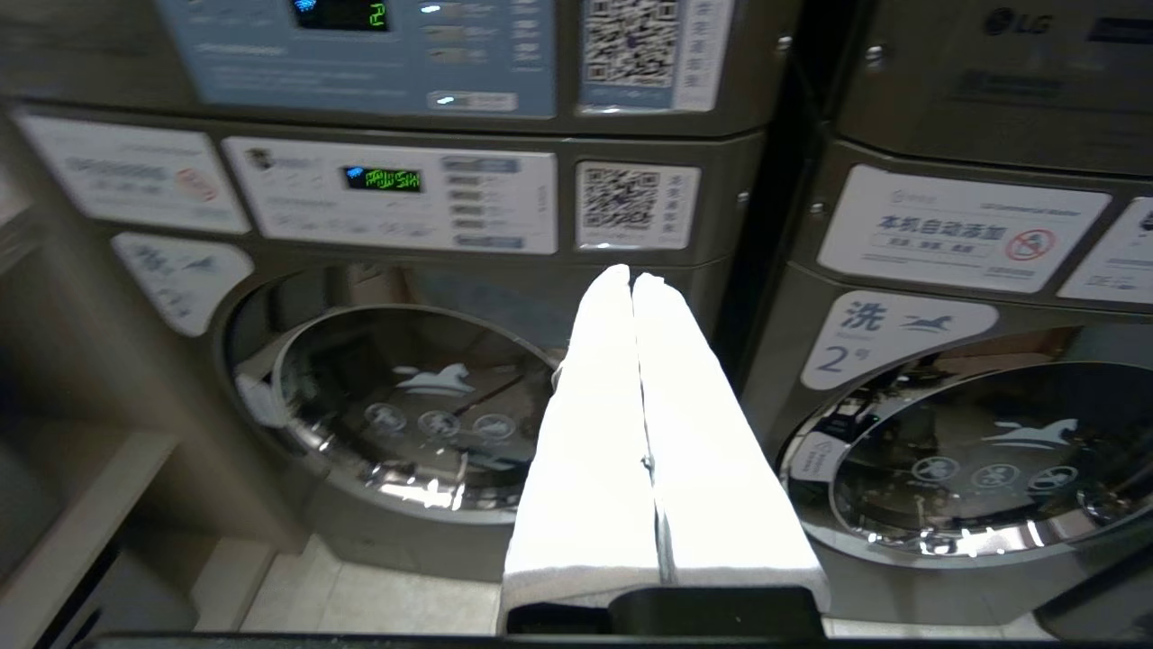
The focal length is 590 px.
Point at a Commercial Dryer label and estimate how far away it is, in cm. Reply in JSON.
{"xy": [934, 231], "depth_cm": 48.9}
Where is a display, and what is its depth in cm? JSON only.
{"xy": [362, 177], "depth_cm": 49.8}
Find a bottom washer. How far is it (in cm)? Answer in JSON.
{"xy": [950, 413], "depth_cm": 68.3}
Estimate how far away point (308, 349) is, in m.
0.71
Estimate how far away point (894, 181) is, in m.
0.46
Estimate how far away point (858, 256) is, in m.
0.52
